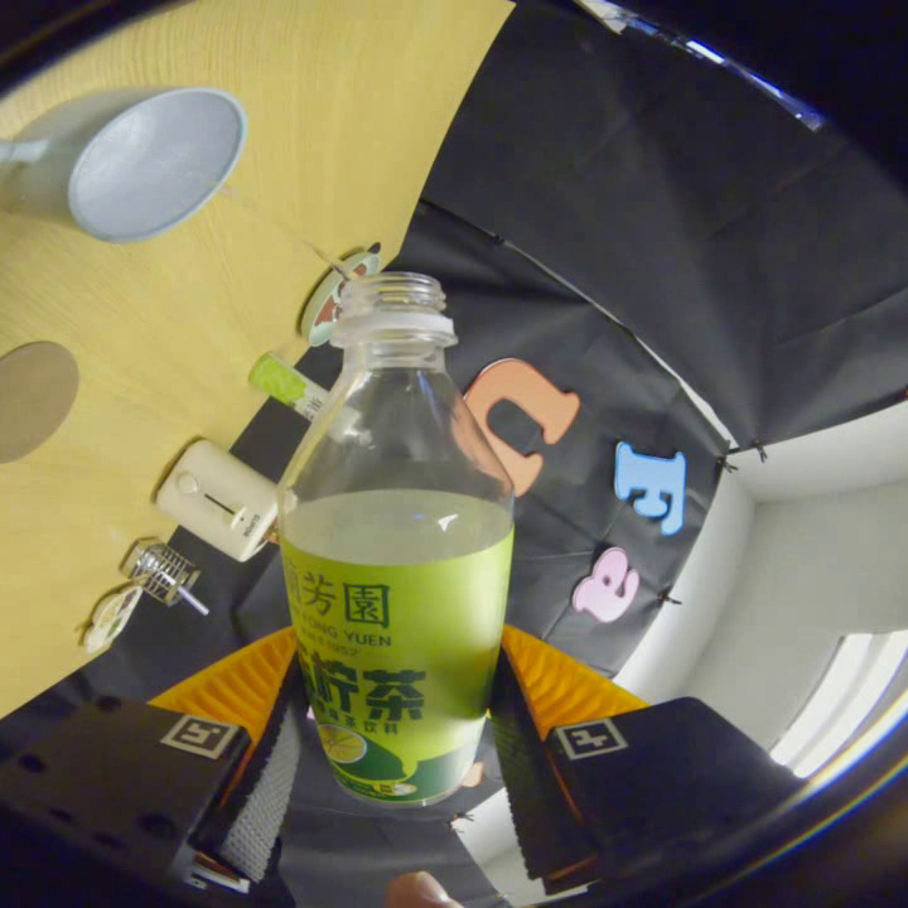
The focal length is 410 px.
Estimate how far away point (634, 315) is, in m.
0.96
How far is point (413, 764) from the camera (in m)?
0.09
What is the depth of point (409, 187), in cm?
60.1
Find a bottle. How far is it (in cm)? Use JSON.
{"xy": [396, 487], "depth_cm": 8.7}
